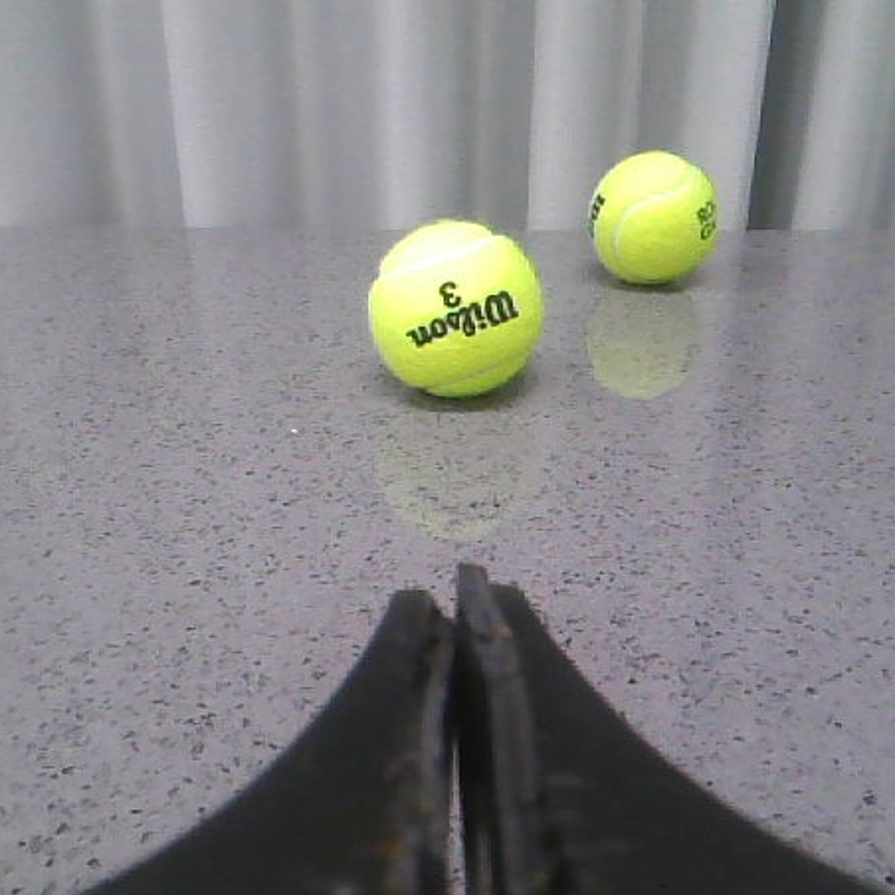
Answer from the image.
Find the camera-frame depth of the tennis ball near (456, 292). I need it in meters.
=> I'd say 0.36 meters.
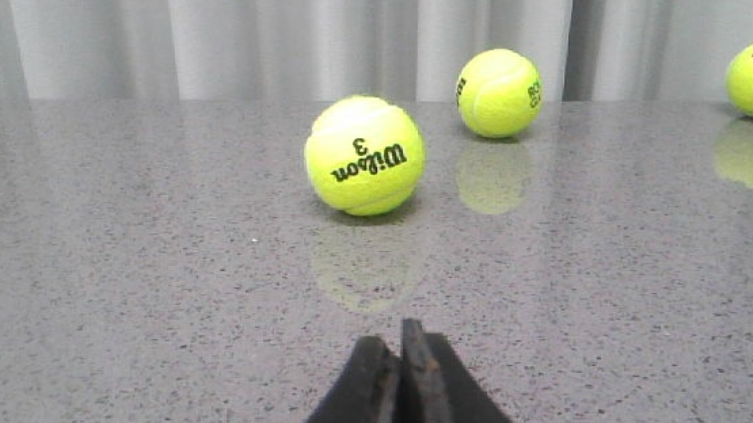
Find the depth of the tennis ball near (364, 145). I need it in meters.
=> I'd say 0.36 meters.
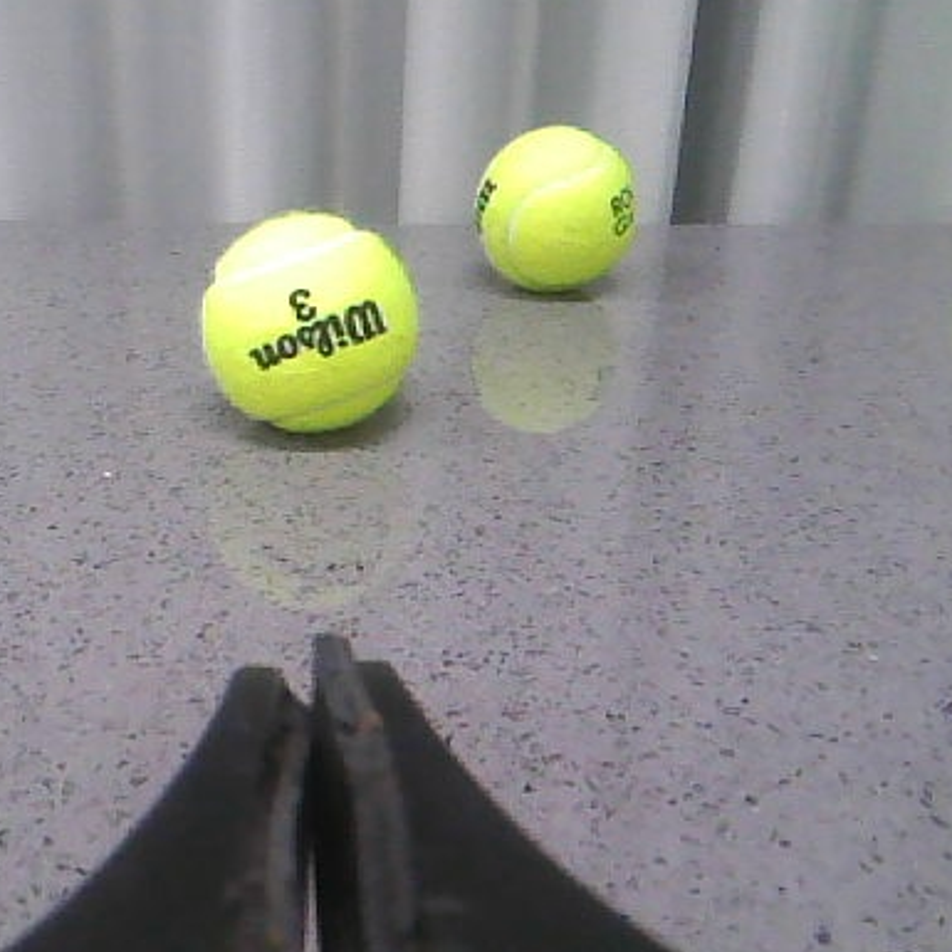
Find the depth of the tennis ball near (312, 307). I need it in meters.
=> I'd say 0.36 meters.
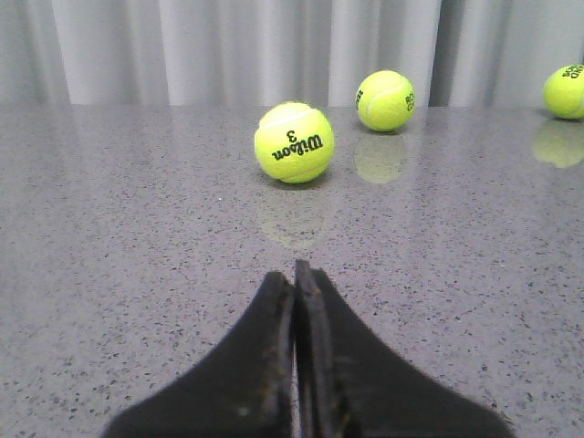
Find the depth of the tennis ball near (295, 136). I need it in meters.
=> I'd say 0.36 meters.
